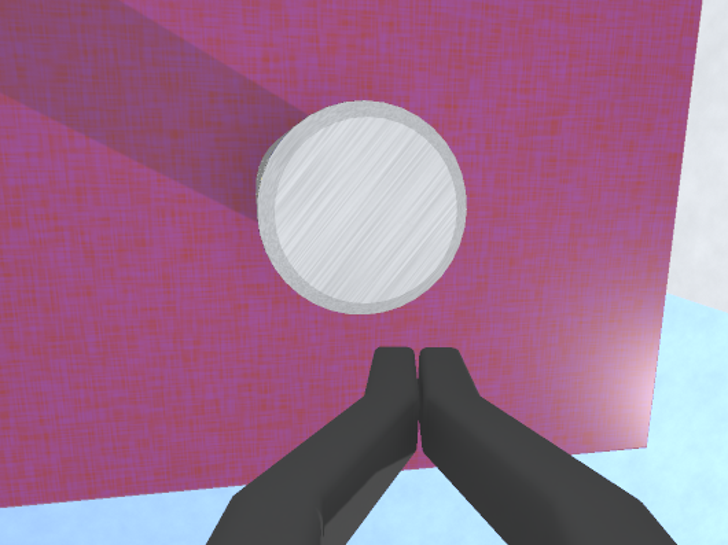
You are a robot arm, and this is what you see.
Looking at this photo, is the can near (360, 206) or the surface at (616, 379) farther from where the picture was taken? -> the surface at (616, 379)
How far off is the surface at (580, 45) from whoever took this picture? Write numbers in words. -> twenty-eight centimetres
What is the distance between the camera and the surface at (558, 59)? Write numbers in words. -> twenty-eight centimetres
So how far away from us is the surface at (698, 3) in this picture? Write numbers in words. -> twenty-nine centimetres
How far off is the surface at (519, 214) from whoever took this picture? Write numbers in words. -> twenty-nine centimetres
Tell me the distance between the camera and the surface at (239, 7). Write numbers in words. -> twenty-five centimetres
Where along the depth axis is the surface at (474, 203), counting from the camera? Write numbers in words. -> twenty-nine centimetres
